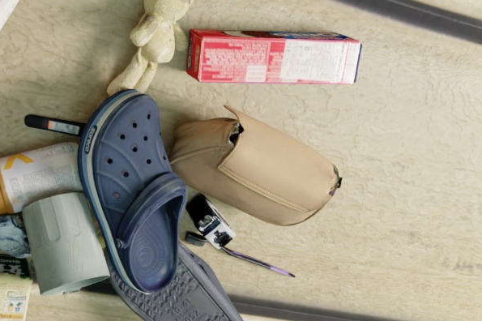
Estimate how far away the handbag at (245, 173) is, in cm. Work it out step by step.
Edge pixels: (175, 128), (326, 204)
Actual span across the line of sight ≈ 20.8 cm
Span in pixels = √((326 - 175)² + (204 - 128)²) = 169 px
Focal length ≈ 740 px
Distance = focal length · actual span / span in pixels = 740 · 20.8 / 169 = 91.1 cm
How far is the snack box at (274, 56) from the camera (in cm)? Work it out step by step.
Edge pixels: (187, 56), (359, 58)
Actual span across the line of sight ≈ 21.0 cm
Span in pixels = √((359 - 187)² + (58 - 56)²) = 172 px
Distance = focal length · actual span / span in pixels = 740 · 21.0 / 172 = 90.3 cm
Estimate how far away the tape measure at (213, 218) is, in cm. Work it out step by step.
Edge pixels: (188, 200), (225, 245)
Actual span across the line of sight ≈ 7.6 cm
Span in pixels = √((225 - 188)² + (245 - 200)²) = 58 px
Distance = focal length · actual span / span in pixels = 740 · 7.6 / 58 = 97.0 cm
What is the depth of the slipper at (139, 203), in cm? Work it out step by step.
Edge pixels: (105, 99), (170, 282)
Actual span across the line of sight ≈ 22.5 cm
Span in pixels = √((170 - 105)² + (282 - 99)²) = 194 px
Distance = focal length · actual span / span in pixels = 740 · 22.5 / 194 = 85.8 cm
